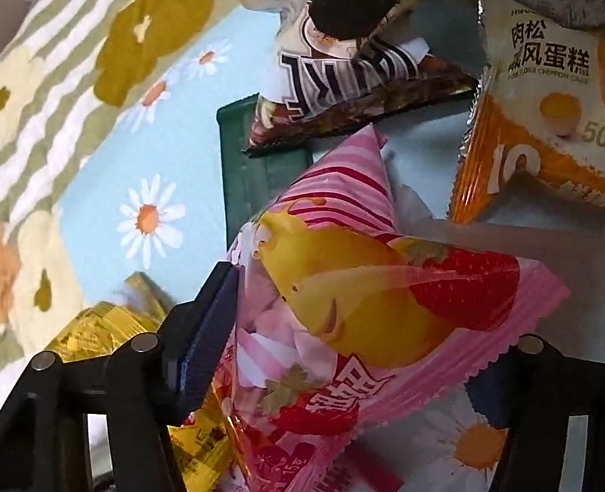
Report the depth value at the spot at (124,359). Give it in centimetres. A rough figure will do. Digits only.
7
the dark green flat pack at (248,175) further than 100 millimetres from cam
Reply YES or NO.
YES
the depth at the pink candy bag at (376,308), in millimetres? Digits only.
76
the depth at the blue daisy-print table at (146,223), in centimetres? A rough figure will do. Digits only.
21
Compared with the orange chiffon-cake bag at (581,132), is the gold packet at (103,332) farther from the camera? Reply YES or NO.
YES
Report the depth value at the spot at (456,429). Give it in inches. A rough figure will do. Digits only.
6
